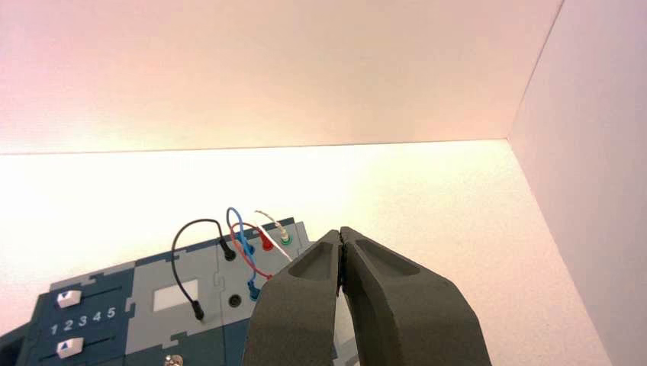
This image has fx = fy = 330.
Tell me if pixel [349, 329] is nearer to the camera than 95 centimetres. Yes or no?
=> yes
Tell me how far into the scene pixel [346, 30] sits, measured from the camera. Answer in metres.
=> Roughly 0.457 metres from the viewpoint.
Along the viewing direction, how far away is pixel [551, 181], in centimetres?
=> Somewhere near 45.6 centimetres.
